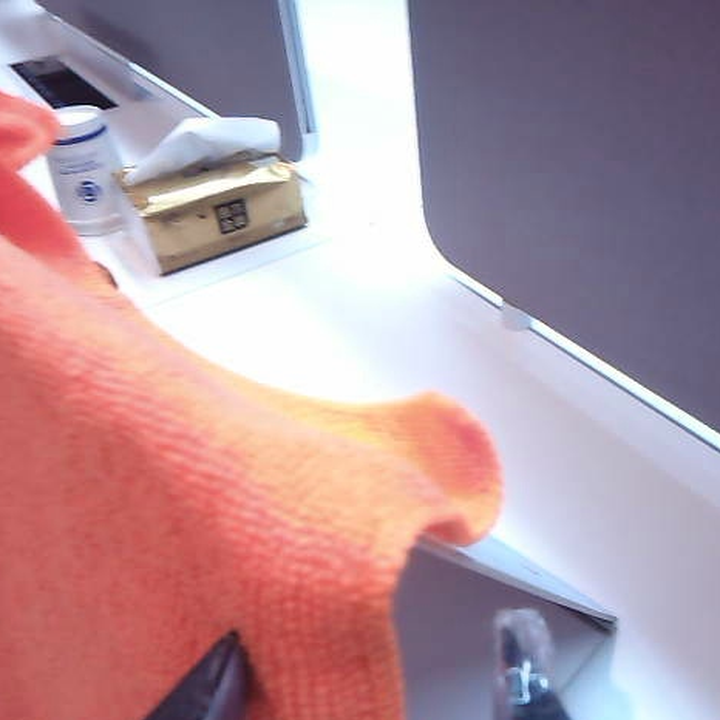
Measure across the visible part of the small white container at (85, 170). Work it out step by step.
Physical size ≈ 11.0 cm
Edges: (77, 107), (91, 236)
Size in the image = √((91 − 77)² + (236 − 107)²) = 130 px
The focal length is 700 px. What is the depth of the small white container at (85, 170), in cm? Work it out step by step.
Depth = focal length × physical size ÷ size in the image = 700 × 11.0 ÷ 130 = 59.2 cm
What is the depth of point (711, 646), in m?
0.307
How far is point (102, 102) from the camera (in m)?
0.958
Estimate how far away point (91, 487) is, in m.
0.122
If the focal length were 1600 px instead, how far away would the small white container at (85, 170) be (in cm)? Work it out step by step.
Depth = focal length × physical size ÷ size in the image = 1600 × 11.0 ÷ 130 = 135.4 cm
